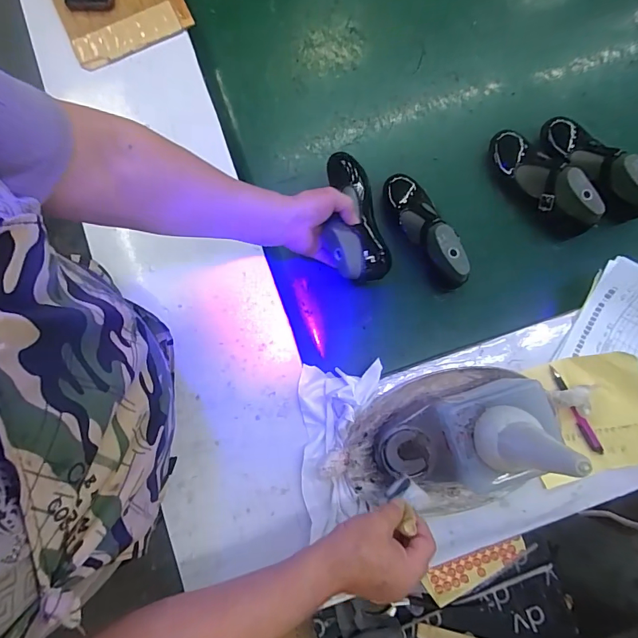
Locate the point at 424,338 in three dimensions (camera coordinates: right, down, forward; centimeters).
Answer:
(16.5, 3.1, 66.9)

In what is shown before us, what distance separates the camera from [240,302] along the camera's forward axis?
622 millimetres

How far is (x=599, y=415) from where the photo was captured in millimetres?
576

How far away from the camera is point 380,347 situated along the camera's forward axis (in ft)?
2.21

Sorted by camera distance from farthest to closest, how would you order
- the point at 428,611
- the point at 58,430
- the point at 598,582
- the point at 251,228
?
1. the point at 598,582
2. the point at 428,611
3. the point at 251,228
4. the point at 58,430

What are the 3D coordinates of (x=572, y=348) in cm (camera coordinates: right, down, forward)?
(36.1, 4.2, 60.7)

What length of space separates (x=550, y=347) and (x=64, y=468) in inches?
23.56

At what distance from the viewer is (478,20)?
755 mm

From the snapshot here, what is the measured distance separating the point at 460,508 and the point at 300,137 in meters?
0.63

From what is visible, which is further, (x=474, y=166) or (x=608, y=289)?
(x=474, y=166)

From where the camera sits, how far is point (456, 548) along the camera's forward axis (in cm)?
56.1

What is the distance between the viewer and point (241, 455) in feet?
1.95

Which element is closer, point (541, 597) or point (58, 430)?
point (58, 430)

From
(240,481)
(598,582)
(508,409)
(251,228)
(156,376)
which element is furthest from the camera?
(598,582)

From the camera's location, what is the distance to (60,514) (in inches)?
9.03

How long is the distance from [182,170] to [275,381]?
309mm

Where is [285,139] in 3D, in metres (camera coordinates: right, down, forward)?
(-0.058, -0.312, 0.741)

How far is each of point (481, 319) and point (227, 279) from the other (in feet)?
1.28

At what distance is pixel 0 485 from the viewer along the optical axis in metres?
0.20

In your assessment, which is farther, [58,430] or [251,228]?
[251,228]

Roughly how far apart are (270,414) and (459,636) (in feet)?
1.50

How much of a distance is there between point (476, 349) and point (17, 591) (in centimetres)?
54.8

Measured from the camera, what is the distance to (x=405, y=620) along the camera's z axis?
65.8 centimetres
